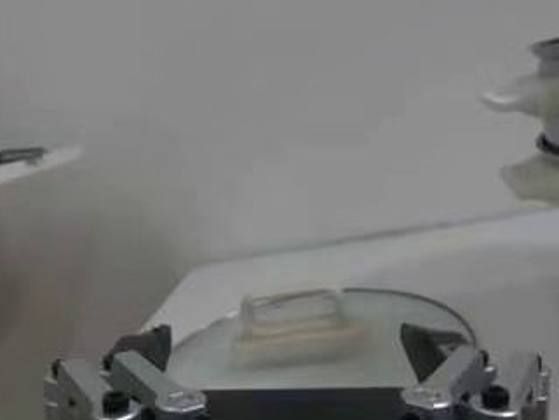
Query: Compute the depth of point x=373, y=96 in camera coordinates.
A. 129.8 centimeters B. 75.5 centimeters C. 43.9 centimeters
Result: B. 75.5 centimeters
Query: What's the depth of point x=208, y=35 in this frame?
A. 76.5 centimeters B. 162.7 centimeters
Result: A. 76.5 centimeters
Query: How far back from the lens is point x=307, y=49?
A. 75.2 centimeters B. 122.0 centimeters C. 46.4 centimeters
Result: A. 75.2 centimeters
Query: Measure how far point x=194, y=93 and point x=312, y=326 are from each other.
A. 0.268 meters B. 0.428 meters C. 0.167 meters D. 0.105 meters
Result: B. 0.428 meters
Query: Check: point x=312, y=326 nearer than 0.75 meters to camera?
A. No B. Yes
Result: B. Yes
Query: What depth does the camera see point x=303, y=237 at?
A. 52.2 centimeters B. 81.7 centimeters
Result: B. 81.7 centimeters
